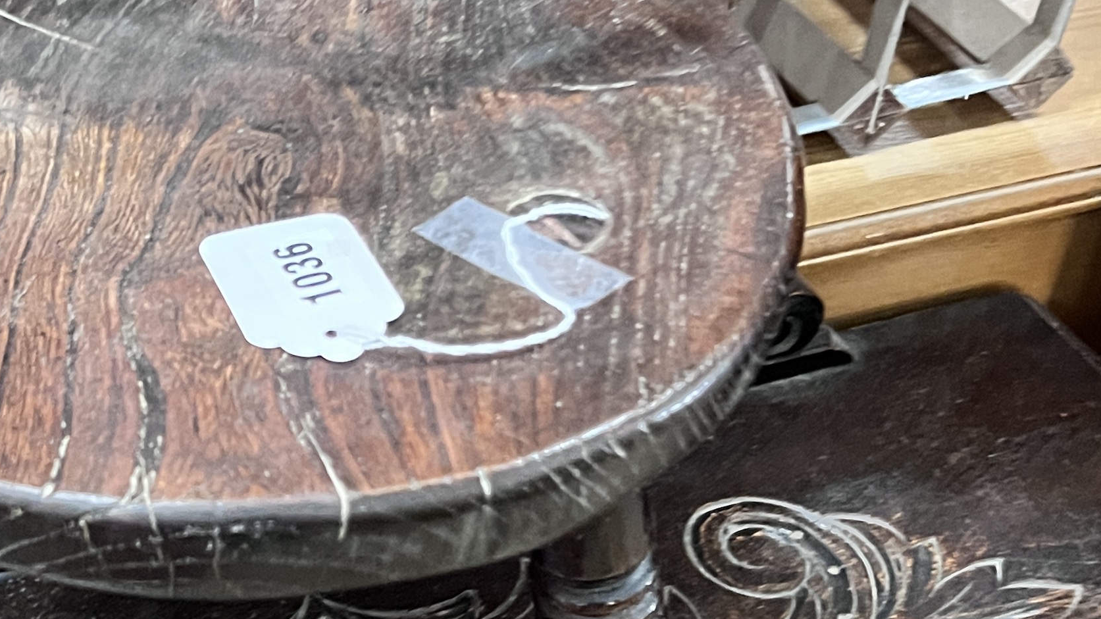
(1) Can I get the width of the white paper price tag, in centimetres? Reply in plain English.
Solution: The white paper price tag is approximately 3 cm in width.
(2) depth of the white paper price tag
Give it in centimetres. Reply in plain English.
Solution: Judging by eye, the white paper price tag is 72 cm from the camera.
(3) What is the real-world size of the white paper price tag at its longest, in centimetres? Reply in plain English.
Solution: The object referred to as the white paper price tag is roughly 5 cm long.
